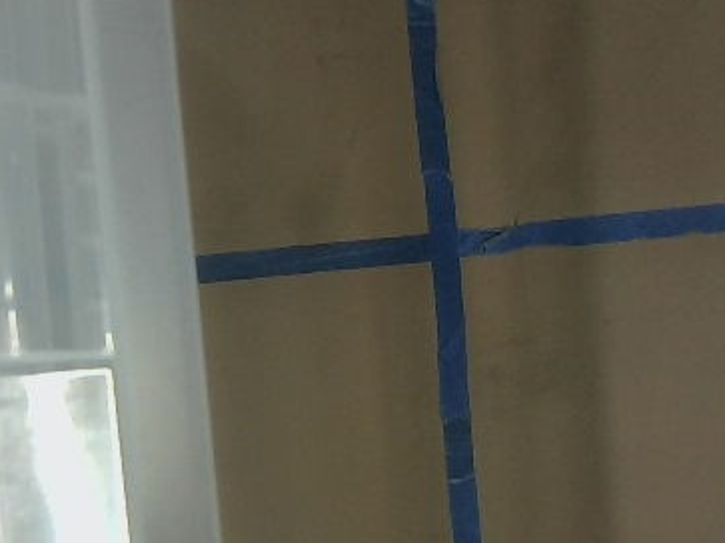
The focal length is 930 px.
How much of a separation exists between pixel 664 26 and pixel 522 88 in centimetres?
5.2

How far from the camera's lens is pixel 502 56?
0.33 metres

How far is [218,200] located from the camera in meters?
0.33

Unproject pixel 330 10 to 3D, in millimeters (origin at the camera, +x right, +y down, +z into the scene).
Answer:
(-11, -90, 327)

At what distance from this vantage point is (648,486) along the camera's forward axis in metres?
0.34

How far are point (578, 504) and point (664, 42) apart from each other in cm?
16.5

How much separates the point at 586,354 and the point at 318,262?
10.1 centimetres

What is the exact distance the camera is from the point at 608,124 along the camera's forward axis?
0.33m

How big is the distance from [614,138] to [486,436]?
0.375ft

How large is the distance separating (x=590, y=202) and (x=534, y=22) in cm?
6.5

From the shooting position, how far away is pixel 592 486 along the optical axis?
33.6 centimetres

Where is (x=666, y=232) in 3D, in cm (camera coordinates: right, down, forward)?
(10.7, -1.4, 33.2)

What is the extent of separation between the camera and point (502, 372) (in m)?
0.33

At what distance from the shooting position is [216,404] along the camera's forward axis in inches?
13.14

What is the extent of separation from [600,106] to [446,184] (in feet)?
0.19

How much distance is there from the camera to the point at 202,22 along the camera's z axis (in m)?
0.33

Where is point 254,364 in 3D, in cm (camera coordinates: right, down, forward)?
(-3.9, 3.4, 33.3)

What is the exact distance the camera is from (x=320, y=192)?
331 mm
